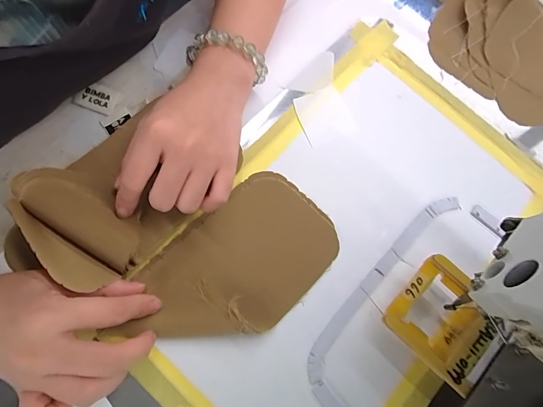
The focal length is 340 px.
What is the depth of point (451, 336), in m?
0.243
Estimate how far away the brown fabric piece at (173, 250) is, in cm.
25.9
